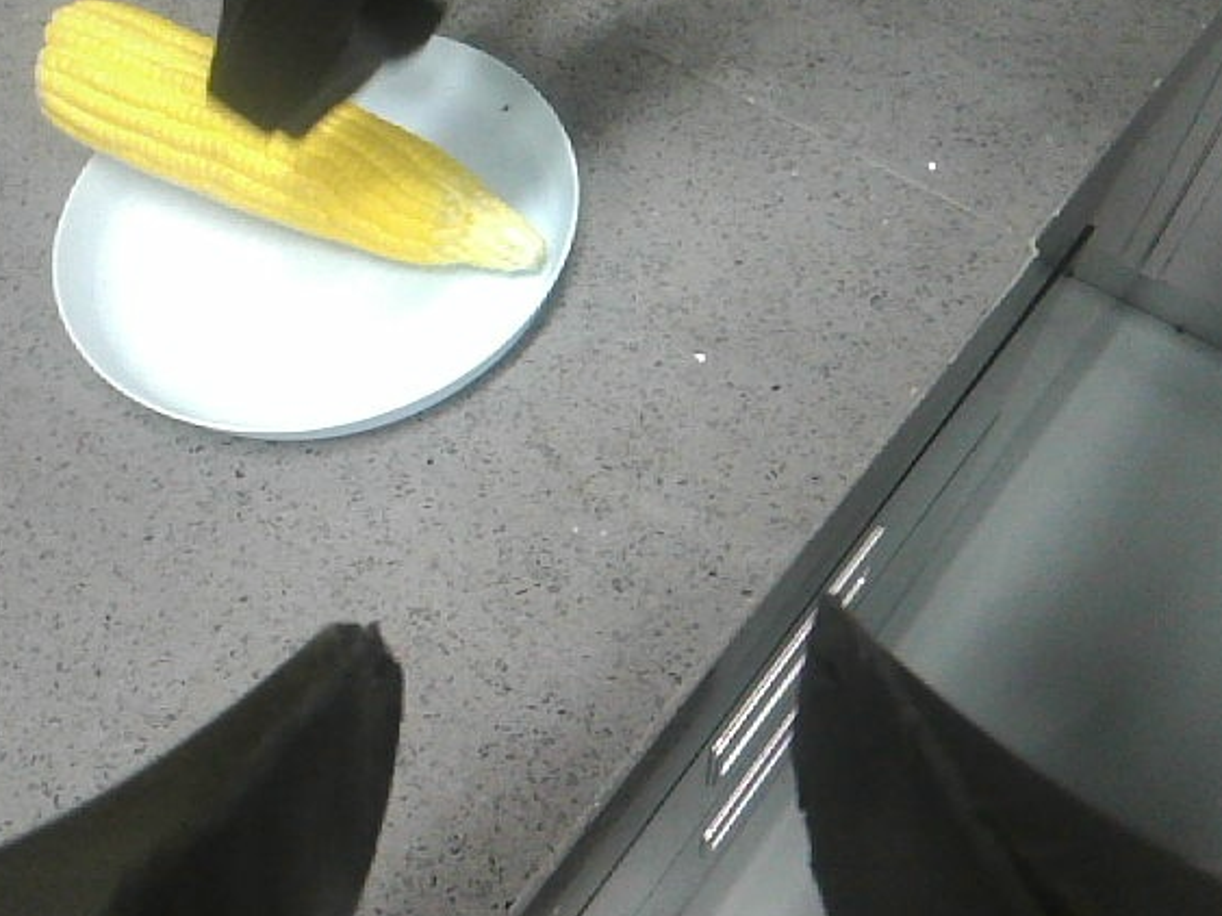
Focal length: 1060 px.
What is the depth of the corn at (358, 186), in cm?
35.2
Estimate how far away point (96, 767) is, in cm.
30.2
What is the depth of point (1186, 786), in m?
1.082
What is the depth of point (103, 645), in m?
0.320
